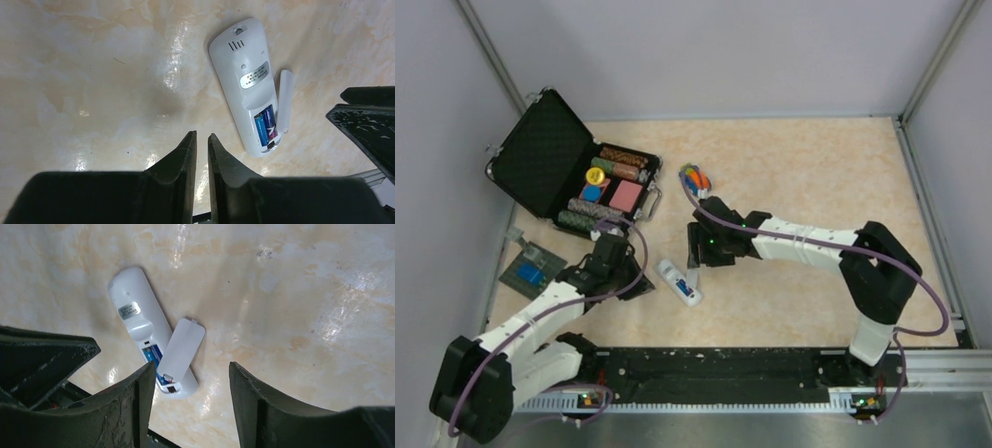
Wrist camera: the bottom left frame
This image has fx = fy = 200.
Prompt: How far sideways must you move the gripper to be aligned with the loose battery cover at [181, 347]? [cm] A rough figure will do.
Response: 1 cm to the left

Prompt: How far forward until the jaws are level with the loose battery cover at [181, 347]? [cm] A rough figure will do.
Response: 4 cm

